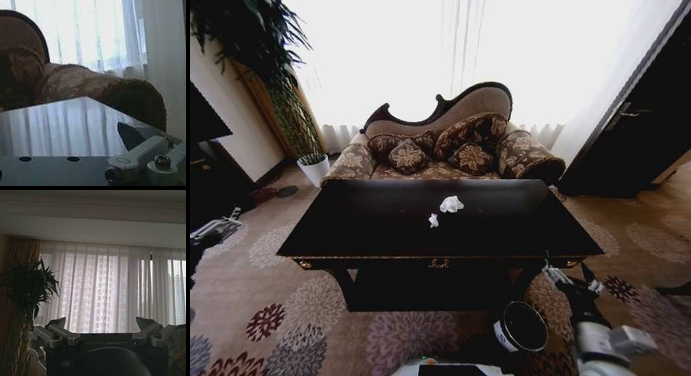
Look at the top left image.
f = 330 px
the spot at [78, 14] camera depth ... 2.68 m
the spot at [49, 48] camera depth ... 2.61 m
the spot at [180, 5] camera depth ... 2.04 m
